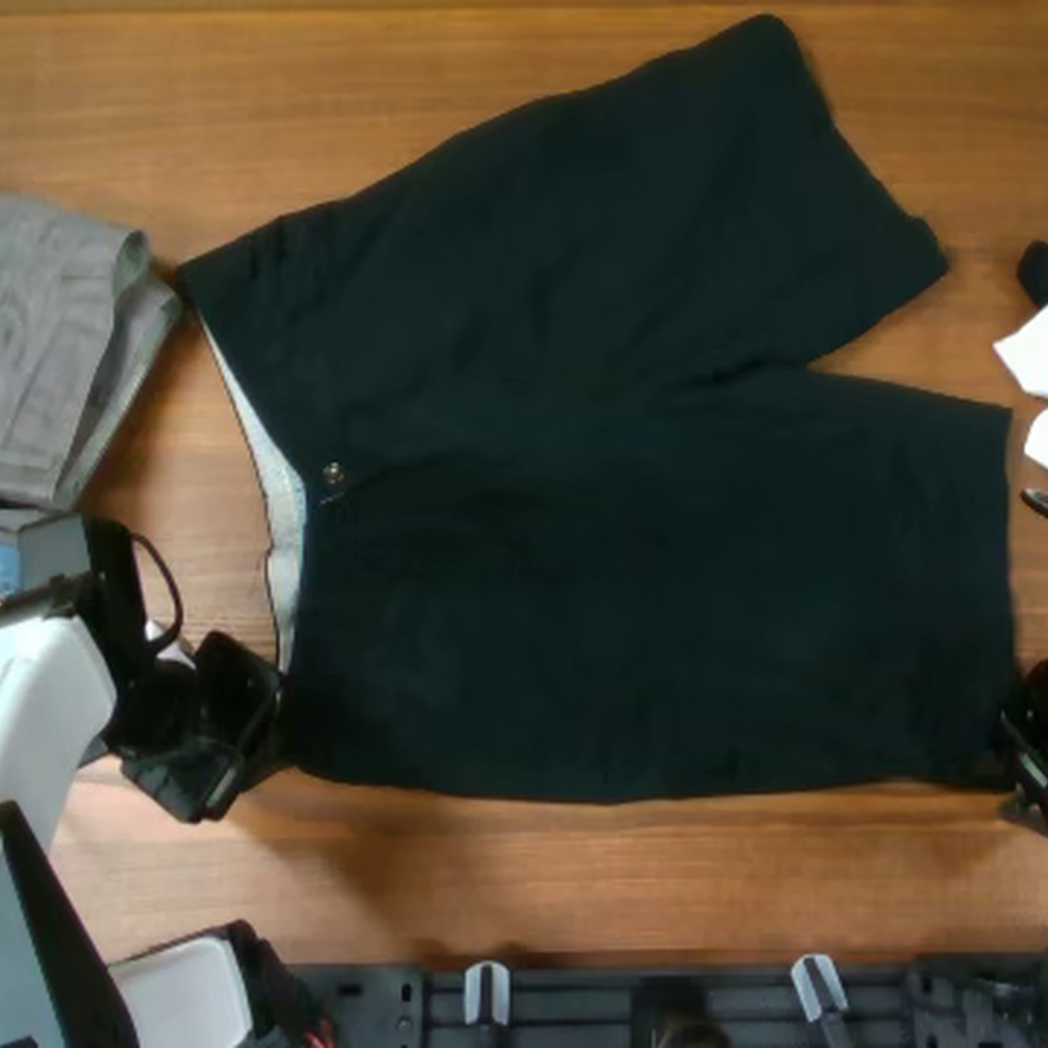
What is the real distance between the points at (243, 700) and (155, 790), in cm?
7.5
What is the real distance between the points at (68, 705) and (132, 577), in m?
0.176
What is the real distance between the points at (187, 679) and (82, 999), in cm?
31.9
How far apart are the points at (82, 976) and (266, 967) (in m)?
0.264
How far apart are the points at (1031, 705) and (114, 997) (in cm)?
53.2
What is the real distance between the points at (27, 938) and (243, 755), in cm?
35.7
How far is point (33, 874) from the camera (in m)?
0.444
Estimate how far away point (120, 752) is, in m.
0.722
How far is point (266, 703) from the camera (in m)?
0.782
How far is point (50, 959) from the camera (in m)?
0.435
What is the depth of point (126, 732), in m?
0.707
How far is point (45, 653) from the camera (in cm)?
58.3
